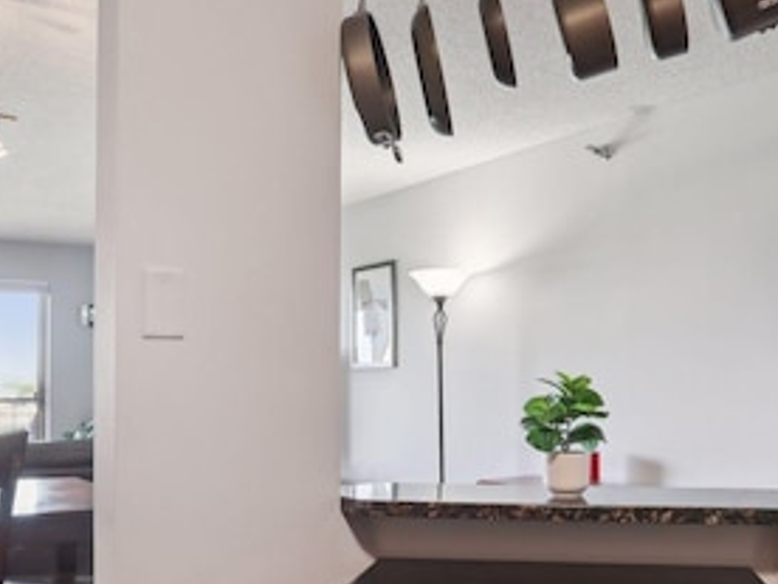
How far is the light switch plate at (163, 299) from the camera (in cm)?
148.9
